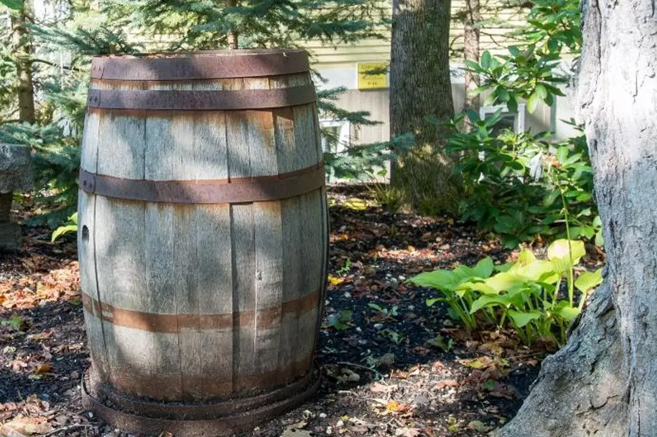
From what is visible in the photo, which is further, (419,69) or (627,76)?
(419,69)

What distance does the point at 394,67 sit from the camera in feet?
20.2

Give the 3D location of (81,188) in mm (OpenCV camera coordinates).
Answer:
(-786, -94, 2855)

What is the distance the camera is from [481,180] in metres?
5.66

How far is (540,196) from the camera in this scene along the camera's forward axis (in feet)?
17.6

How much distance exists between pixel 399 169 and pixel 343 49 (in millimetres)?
6026

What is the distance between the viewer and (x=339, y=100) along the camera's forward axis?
1176cm

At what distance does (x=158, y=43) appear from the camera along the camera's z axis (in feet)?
29.0

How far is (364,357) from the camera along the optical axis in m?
3.49

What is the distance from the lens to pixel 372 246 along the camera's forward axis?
17.2ft

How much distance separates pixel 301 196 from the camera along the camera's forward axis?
111 inches

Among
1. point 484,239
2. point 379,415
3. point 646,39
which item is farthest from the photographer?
point 484,239

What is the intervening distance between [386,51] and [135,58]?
400 inches

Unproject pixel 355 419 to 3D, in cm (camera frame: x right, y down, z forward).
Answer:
(7, 62, 297)

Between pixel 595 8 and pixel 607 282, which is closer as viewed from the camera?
pixel 595 8

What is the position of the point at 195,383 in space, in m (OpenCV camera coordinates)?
(-0.41, 0.50, 2.81)

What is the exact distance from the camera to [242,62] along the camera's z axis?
2.64 m

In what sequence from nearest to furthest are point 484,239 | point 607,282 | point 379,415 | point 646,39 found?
point 646,39 < point 607,282 < point 379,415 < point 484,239

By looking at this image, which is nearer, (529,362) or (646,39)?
(646,39)

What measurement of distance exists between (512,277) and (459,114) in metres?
2.64

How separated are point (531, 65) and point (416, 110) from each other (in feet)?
4.91

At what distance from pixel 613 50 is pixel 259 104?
1.12 meters

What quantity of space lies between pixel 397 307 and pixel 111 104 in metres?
1.80
